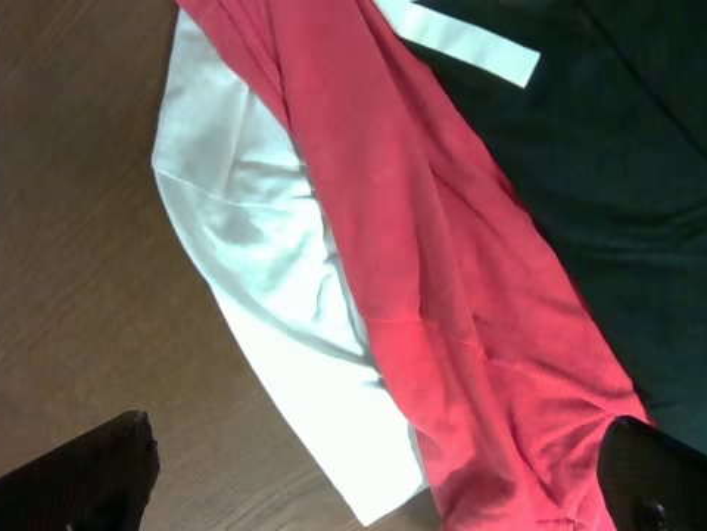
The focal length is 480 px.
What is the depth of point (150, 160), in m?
0.23
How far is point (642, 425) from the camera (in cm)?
8.5
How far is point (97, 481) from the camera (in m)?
0.08
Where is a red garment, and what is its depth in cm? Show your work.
Location: (507, 382)
Edges: (351, 287), (515, 204)
Span in the image = √((515 − 351)² + (287 − 204)²) = 184 px
Physical span ≈ 8.5 cm
Distance = focal length × physical span / span in the image = 480 × 8.5 / 184 = 22.2 cm
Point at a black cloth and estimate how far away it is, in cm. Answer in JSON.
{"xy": [667, 142], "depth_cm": 19.8}
